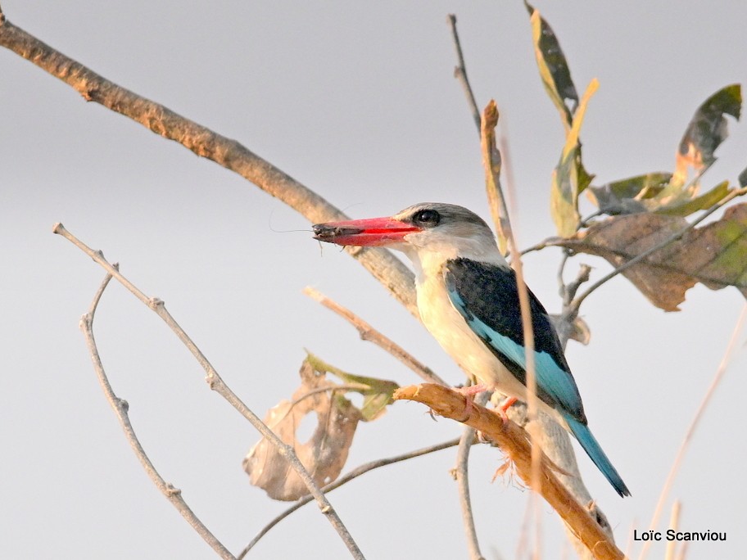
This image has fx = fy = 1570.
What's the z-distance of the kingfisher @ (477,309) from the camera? Its depth is about 79.0 centimeters.
